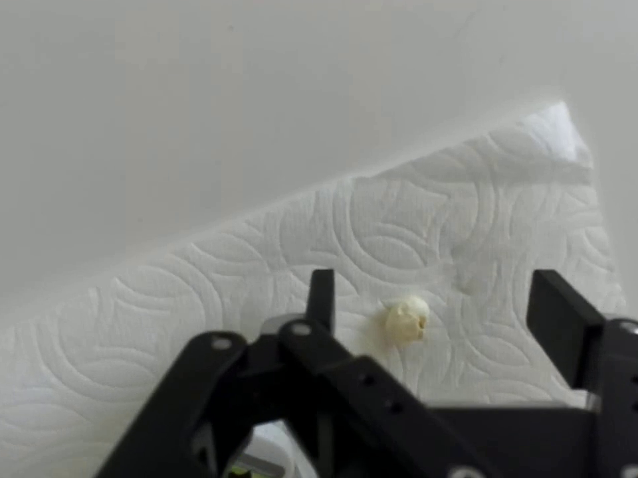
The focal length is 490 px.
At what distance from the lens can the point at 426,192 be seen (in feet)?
0.554

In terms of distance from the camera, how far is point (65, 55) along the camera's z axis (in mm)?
154

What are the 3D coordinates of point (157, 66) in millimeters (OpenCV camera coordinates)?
(-51, -55, 157)

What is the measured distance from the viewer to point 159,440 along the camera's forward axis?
0.086 meters

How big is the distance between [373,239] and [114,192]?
0.089m

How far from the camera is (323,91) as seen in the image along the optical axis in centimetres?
16.1

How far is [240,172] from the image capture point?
0.544ft

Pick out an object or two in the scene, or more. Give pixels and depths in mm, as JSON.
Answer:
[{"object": "white paper towel", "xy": [484, 218], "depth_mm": 172}]

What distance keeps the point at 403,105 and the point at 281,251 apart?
0.214 ft

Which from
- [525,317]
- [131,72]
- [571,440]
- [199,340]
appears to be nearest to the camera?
[571,440]

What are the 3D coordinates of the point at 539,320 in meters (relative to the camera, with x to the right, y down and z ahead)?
(0.071, 0.026, 0.153)

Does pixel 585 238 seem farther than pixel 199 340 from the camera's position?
Yes

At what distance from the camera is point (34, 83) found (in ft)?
0.510

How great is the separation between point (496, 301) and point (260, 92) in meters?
0.113

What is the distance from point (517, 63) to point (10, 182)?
0.563ft

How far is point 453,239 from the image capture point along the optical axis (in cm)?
17.4

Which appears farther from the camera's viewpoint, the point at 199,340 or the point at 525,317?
the point at 525,317

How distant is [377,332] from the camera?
182 mm
